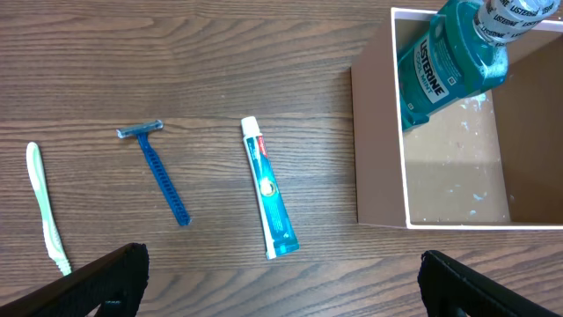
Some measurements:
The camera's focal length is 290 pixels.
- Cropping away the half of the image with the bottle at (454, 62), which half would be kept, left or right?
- left
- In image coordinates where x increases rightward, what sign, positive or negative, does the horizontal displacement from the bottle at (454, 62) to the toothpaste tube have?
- negative
